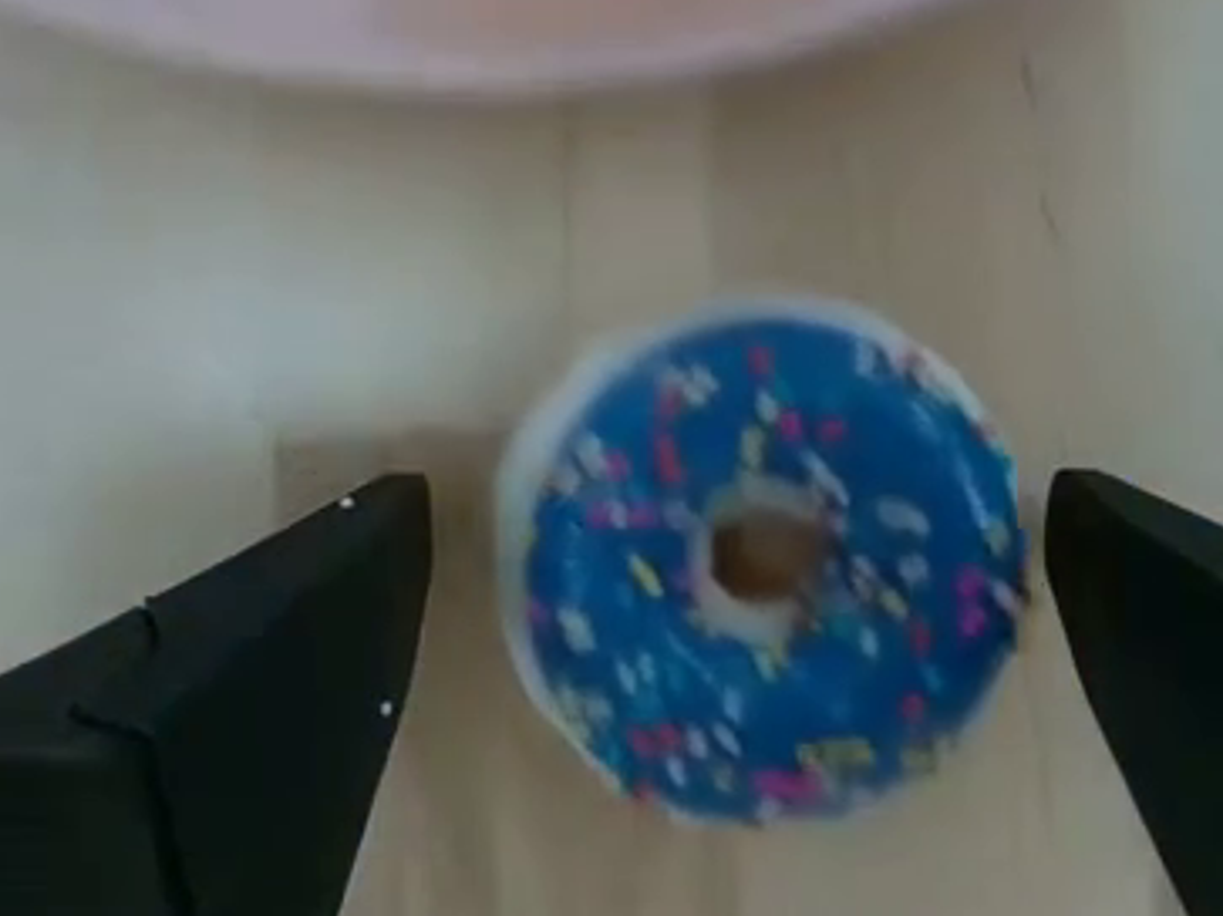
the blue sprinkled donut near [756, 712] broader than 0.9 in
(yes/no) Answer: yes
